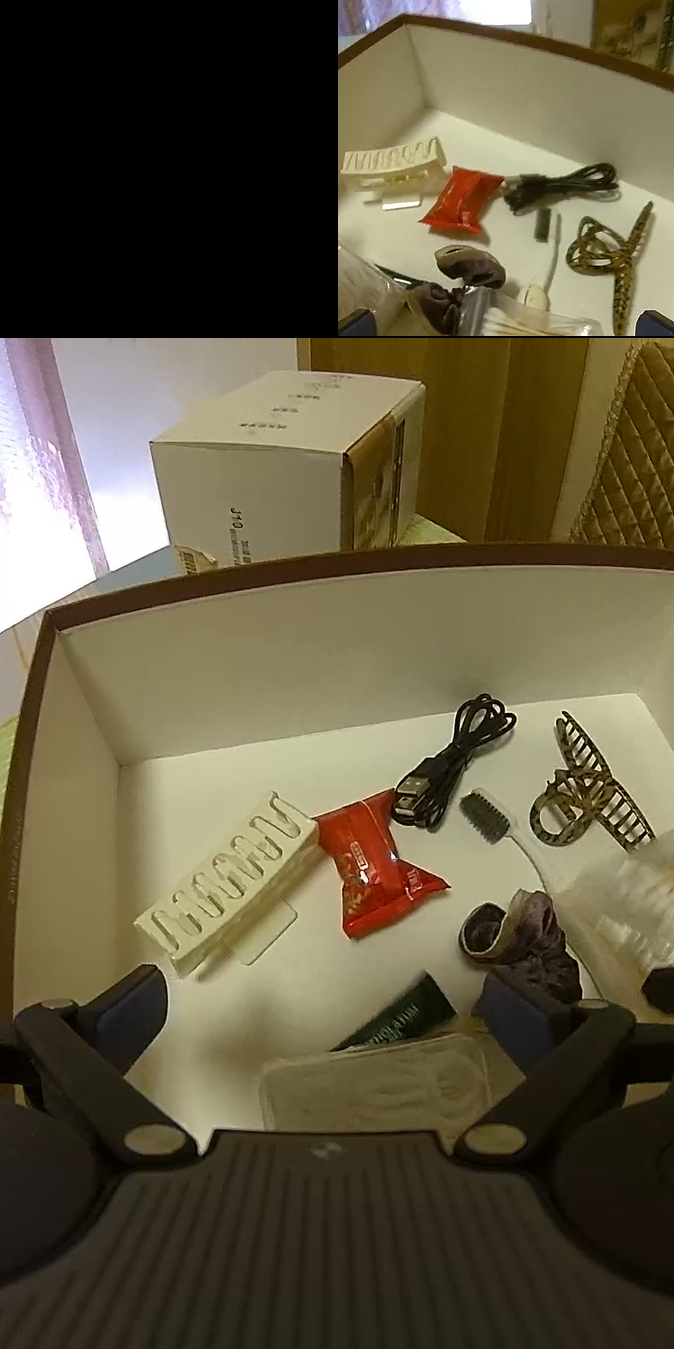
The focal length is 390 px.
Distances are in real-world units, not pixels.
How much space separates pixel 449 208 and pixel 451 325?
96mm

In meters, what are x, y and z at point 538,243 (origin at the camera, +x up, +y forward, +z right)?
(-0.057, 0.301, 0.025)

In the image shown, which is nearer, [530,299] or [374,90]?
[530,299]

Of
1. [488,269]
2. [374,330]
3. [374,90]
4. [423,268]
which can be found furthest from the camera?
[374,90]

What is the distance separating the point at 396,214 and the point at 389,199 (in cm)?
1.7

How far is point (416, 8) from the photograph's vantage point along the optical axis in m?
1.373

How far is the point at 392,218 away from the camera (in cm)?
33.0

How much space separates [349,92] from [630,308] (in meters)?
0.291

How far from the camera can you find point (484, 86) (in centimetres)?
35.8

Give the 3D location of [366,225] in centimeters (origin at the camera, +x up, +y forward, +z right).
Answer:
(-4.8, 32.6, -12.1)

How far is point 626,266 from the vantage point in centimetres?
27.3

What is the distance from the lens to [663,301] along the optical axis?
10.15 inches

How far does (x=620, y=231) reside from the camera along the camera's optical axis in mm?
302

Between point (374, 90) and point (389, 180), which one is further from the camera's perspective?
point (374, 90)

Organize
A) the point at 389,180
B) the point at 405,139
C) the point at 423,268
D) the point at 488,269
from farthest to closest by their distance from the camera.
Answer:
the point at 405,139
the point at 389,180
the point at 423,268
the point at 488,269

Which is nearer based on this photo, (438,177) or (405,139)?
(438,177)

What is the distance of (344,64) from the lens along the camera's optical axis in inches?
12.45

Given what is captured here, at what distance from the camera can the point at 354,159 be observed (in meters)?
0.318

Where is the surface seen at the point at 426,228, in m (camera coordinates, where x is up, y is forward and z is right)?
(-0.049, 0.320, -0.065)

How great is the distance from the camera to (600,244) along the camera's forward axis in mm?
287

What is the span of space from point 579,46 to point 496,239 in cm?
16.0

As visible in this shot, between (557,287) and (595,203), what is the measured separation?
84 millimetres

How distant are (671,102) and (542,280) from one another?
0.157m
